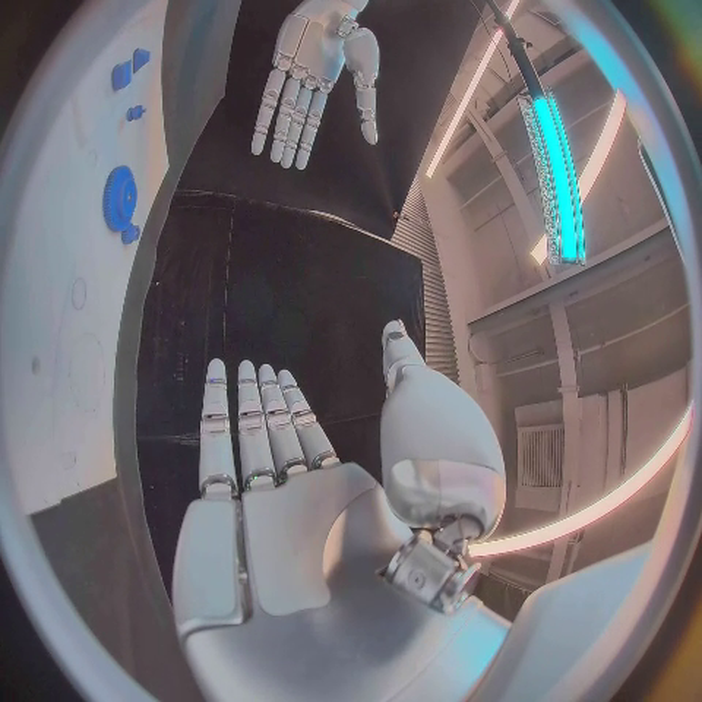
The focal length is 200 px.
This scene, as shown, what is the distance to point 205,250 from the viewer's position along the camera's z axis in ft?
1.991

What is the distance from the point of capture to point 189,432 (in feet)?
1.766

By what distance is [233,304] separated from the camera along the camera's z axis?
0.656 meters

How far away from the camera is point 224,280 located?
0.644 meters

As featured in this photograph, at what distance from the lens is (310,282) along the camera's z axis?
0.826m

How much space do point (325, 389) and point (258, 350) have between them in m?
0.299

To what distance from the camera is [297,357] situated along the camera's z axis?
76.6cm

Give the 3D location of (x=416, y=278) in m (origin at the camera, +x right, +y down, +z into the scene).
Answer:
(0.464, -0.371, 1.197)

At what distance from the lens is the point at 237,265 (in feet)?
2.200

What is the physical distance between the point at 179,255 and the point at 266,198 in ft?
1.381

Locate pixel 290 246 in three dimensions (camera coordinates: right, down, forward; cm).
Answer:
(-23.2, -35.9, 79.0)

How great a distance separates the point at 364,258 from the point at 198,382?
2.900 ft

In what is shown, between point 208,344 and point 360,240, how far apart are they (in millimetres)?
821

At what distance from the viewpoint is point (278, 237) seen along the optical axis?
765 mm

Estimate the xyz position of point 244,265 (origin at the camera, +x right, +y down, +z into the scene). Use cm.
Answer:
(-38.5, -26.4, 68.6)

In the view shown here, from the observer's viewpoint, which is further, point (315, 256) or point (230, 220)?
point (315, 256)

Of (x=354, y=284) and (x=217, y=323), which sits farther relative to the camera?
(x=354, y=284)

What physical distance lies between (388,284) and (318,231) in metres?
0.444

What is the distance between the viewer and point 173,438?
509 mm

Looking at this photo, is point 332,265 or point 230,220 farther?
point 332,265

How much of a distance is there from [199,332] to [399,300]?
3.240 ft
